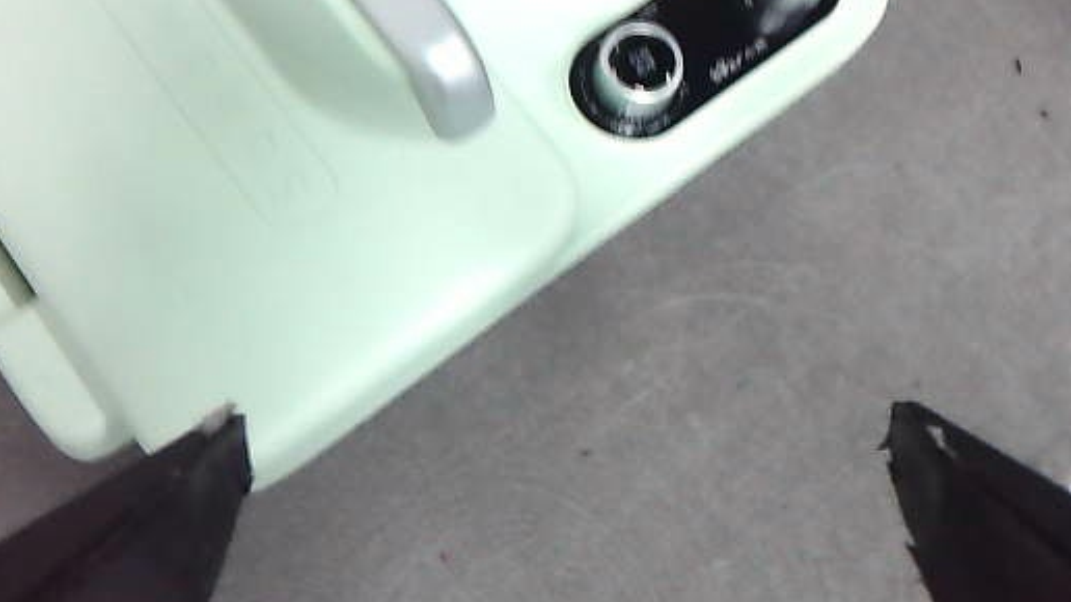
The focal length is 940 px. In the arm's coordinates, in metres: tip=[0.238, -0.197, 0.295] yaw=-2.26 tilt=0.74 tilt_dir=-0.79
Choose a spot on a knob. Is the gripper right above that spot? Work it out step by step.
Knob: at (640, 59)
Spot straight below the gripper: (512, 539)
Offset right in the picture ~ 0.044 m
Offset up in the picture ~ 0.168 m
Picture right, in the arm's axes = (cos(yaw), sin(yaw)) = (cos(-2.26), sin(-2.26)) = (-0.636, -0.772)
Picture up, in the arm's axes = (-sin(yaw), cos(yaw)) = (0.772, -0.636)
Move = offset right * picture right + offset up * picture up = 0.044 * (-0.636, -0.772) + 0.168 * (0.772, -0.636) = (0.102, -0.141) m
New position = tip + move = (0.238, -0.197) + (0.102, -0.141) = (0.340, -0.338) m
Length of the move = sqrt(0.102**2 + (-0.141)**2) = 0.174 m
Lined up (within 0.02 m)? 0.174 >= 0.02, so no
